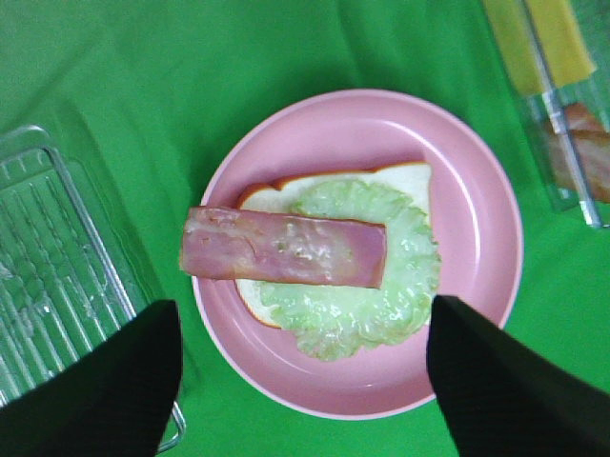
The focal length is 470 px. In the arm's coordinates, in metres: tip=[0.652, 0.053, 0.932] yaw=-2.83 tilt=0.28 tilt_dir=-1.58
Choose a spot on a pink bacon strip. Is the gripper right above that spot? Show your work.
Pink bacon strip: pixel (230, 243)
Where the gripper would land: (272, 234)
Gap right in the picture ≈ -0.025 m
Gap up in the picture ≈ -0.005 m
Picture right, in the arm's axes = (cos(yaw), sin(yaw)) = (cos(-2.83), sin(-2.83)) = (-0.952, -0.307)
Picture up, in the arm's axes = (-sin(yaw), cos(yaw)) = (0.307, -0.952)
Move = gap right * picture right + gap up * picture up = -0.025 * (-0.952, -0.307) + (-0.005) * (0.307, -0.952) = (0.022, 0.012) m
Goal = tip + move = (0.652, 0.053) + (0.022, 0.012) = (0.674, 0.065) m
Length of the move = sqrt(0.022^2 + 0.012^2) = 0.025 m
Lined up (within 0.02 m)? 0.025 >= 0.02, so no
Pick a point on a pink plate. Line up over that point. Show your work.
Pink plate: pixel (346, 129)
Where the gripper would land: (272, 234)
Gap right in the picture ≈ 0.048 m
Gap up in the picture ≈ 0.065 m
Picture right, in the arm's axes = (cos(yaw), sin(yaw)) = (cos(-2.83), sin(-2.83)) = (-0.952, -0.307)
Picture up, in the arm's axes = (-sin(yaw), cos(yaw)) = (0.307, -0.952)
Move = gap right * picture right + gap up * picture up = 0.048 * (-0.952, -0.307) + 0.065 * (0.307, -0.952) = (-0.026, -0.077) m
Goal = tip + move = (0.652, 0.053) + (-0.026, -0.077) = (0.626, -0.024) m
Length of the move = sqrt((-0.026)^2 + (-0.077)^2) = 0.081 m
Lined up to begin with (within 0.02 m)? 0.081 >= 0.02, so no
